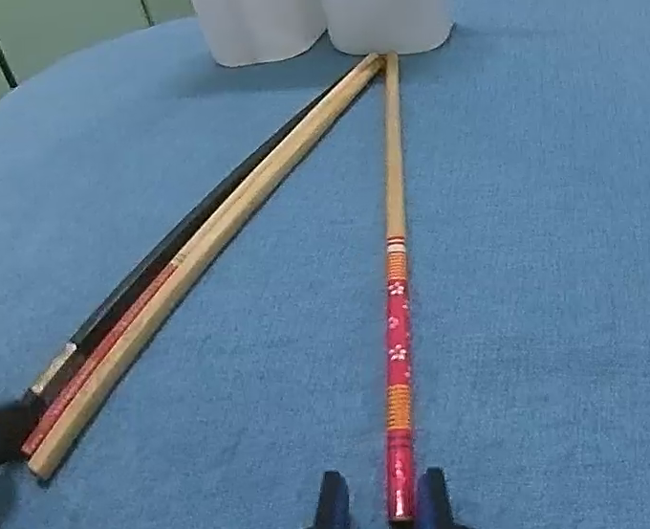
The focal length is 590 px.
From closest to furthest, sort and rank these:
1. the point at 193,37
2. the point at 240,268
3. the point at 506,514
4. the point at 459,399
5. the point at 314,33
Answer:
1. the point at 506,514
2. the point at 459,399
3. the point at 240,268
4. the point at 314,33
5. the point at 193,37

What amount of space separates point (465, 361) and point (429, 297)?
0.03 meters

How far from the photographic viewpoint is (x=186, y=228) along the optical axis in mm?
203

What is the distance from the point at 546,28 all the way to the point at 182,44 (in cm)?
24.4

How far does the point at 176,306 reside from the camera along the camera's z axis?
184 mm

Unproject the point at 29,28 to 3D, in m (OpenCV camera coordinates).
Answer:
(-0.791, -0.649, 1.335)

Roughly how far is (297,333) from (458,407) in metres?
0.05

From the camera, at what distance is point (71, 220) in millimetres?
244

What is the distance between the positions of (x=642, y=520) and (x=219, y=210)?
6.46 inches

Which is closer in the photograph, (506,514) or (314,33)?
(506,514)

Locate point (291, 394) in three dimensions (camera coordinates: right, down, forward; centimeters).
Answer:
(-0.9, 3.3, 14.8)

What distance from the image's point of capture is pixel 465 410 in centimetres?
13.4

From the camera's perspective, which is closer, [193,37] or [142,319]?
[142,319]

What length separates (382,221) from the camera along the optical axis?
0.627 ft

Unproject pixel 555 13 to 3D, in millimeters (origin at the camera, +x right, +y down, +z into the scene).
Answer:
(131, -153, 307)

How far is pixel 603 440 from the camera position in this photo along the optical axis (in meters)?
0.12

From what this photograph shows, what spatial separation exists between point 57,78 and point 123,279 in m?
0.32

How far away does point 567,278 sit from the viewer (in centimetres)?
15.7

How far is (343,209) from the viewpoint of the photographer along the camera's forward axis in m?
0.20

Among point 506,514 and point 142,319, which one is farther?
point 142,319

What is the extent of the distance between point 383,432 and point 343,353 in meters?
0.03

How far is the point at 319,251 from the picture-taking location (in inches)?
7.37

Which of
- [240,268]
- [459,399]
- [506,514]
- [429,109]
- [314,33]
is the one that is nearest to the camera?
[506,514]
